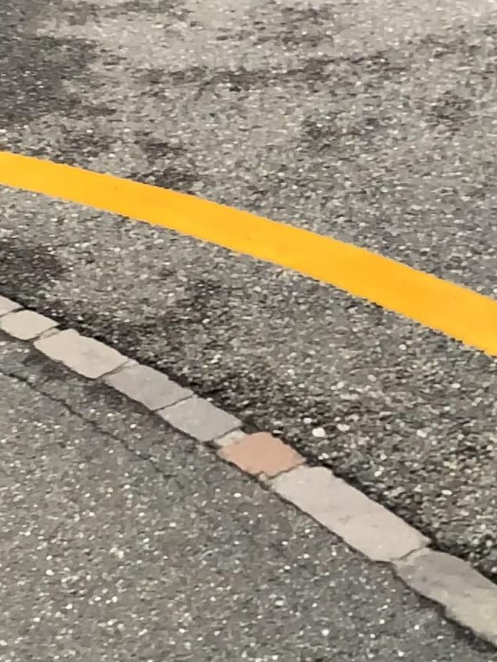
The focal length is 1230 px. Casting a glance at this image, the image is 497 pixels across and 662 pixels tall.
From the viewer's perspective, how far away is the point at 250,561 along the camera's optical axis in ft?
6.58

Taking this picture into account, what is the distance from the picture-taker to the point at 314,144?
329 centimetres

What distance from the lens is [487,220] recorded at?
286 centimetres

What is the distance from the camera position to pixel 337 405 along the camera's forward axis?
236cm

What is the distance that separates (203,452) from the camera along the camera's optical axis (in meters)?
2.24

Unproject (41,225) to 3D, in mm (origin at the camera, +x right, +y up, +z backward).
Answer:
(-519, 262, -3048)

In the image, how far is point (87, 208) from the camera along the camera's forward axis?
3.10 metres

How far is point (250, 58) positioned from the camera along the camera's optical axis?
3868mm

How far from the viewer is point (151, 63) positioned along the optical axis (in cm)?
390

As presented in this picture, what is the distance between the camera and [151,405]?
2388 millimetres
